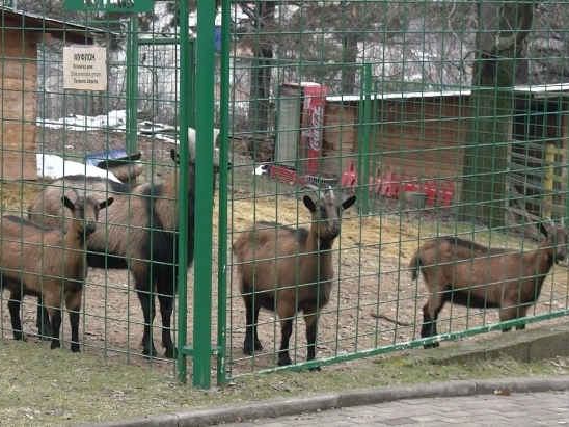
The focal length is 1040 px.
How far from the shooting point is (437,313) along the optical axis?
8.37 m

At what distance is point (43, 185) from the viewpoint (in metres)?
7.13

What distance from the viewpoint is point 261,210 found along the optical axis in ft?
43.2

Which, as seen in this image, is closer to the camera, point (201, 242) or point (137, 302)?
point (201, 242)

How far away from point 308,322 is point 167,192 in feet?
4.68

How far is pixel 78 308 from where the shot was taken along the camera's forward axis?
7.28 m

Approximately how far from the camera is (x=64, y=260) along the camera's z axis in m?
7.30

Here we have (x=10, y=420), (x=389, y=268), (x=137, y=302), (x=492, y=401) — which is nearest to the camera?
(x=10, y=420)

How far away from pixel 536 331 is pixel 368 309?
1792 millimetres

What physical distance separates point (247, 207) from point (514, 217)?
11.3ft

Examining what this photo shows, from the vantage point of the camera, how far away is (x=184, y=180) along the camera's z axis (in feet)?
20.6

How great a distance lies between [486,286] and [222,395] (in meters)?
2.75

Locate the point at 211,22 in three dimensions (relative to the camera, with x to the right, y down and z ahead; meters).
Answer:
(-0.42, -1.11, 6.04)

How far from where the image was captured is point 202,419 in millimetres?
5741

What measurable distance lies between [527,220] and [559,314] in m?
4.64

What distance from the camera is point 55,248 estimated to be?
24.1 feet

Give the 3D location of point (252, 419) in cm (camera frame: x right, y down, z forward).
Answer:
(-18, 117, 593)

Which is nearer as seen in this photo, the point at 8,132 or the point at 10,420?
the point at 10,420

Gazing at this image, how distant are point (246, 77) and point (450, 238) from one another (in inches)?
89.4

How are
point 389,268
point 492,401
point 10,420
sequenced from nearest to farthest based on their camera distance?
point 10,420 → point 492,401 → point 389,268

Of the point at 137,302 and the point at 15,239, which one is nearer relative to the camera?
the point at 15,239

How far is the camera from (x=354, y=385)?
6.67m

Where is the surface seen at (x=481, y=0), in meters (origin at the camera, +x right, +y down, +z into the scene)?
(1.32, -1.43, 7.02)
